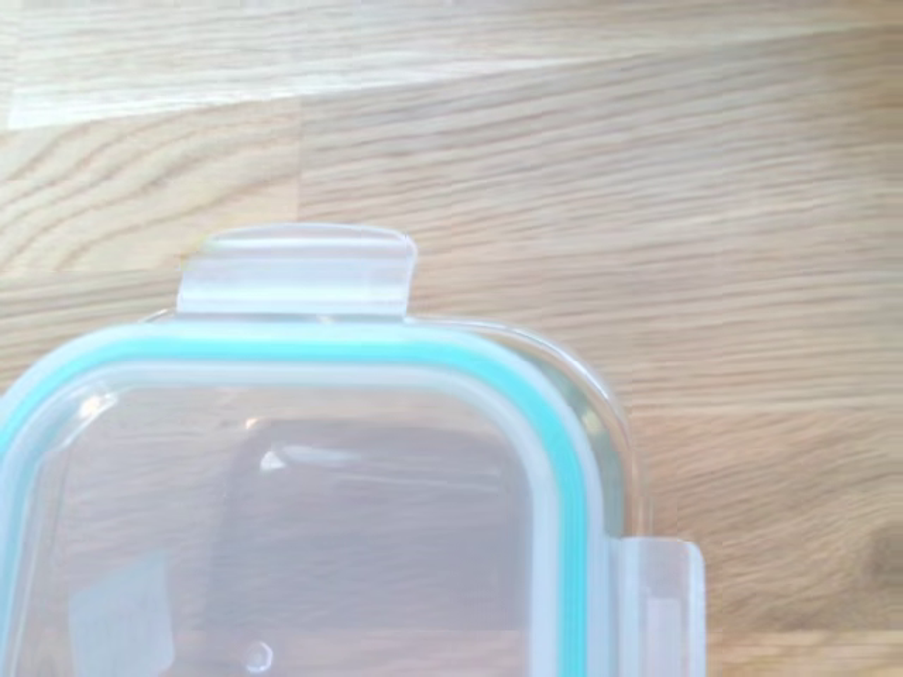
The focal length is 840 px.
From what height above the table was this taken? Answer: Around 0.220 m.
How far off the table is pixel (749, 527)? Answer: Around 0.000 m.
